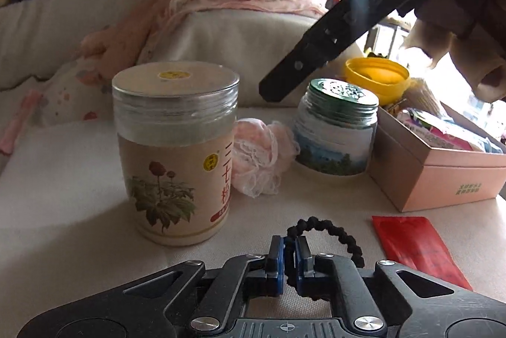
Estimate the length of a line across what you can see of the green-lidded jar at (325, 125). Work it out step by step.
True span ≈ 7.5 cm
Edges: (293, 118), (374, 137)
Span in the image = √((374 − 293)² + (137 − 118)²) = 83 px
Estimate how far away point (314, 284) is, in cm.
9.3
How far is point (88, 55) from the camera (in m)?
0.396
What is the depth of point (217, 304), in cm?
6.7
